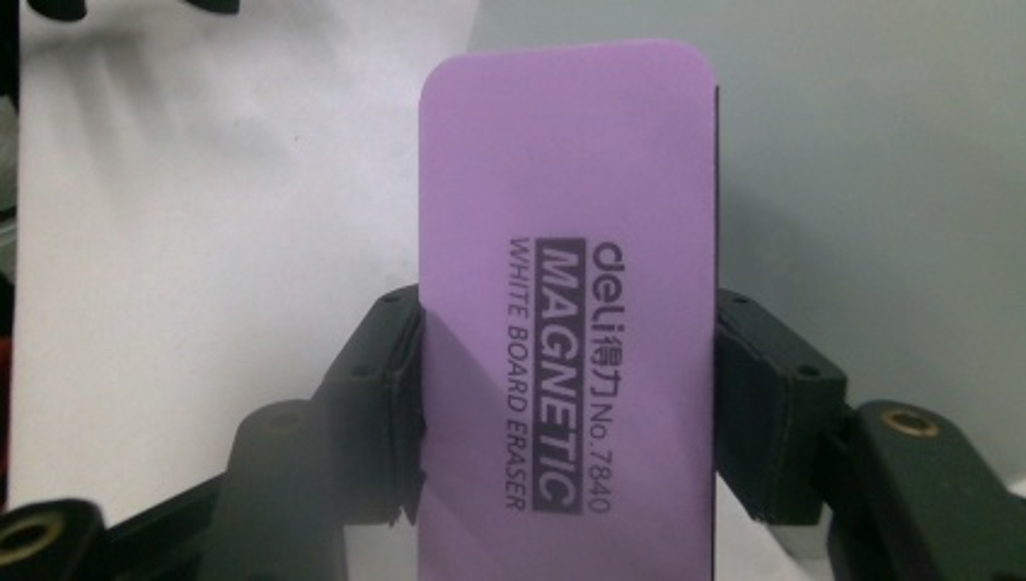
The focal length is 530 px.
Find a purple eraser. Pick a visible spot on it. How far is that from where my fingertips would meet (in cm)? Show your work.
Where the fingertips would meet: at (553, 320), depth ≈ 11.2 cm
Purple eraser: at (567, 131), depth ≈ 8.0 cm
Ahead = object depth - fingertip depth = 8.0 - 11.2 = -3.2 cm
Right of the fingertips ≈ 0.0 cm
Down from the fingertips ≈ -3.0 cm
Total distance = √(ahead² + right² + down²) = √((-3.2)² + 0.0² + (-3.0)²) = 4.4 cm
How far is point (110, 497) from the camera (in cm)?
15.6
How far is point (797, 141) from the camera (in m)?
0.115
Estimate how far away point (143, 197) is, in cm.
21.9
